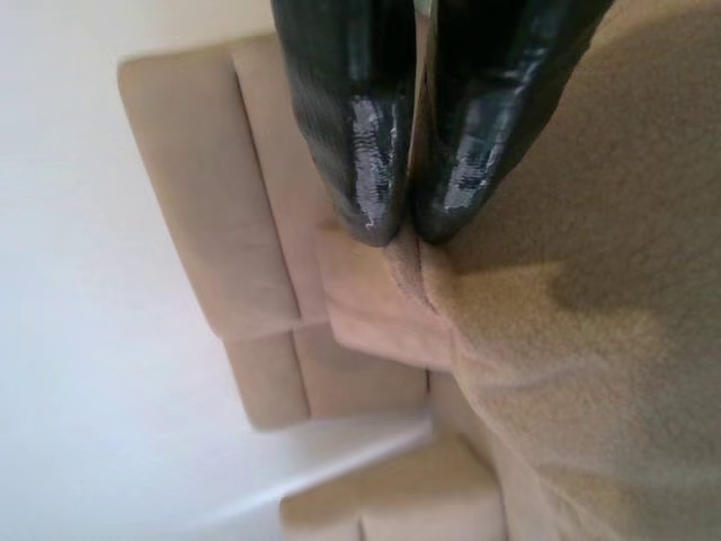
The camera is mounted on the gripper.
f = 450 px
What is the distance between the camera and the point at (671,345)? It's roughly 9.3 cm from the lens.
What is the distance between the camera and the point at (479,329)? It's roughly 9.9 cm from the lens.
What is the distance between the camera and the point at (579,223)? It's roughly 9.4 cm from the lens.
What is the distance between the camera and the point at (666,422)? It's roughly 9.8 cm from the lens.
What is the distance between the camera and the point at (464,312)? It's roughly 9.9 cm from the lens.
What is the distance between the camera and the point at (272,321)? It's roughly 98.2 cm from the lens.
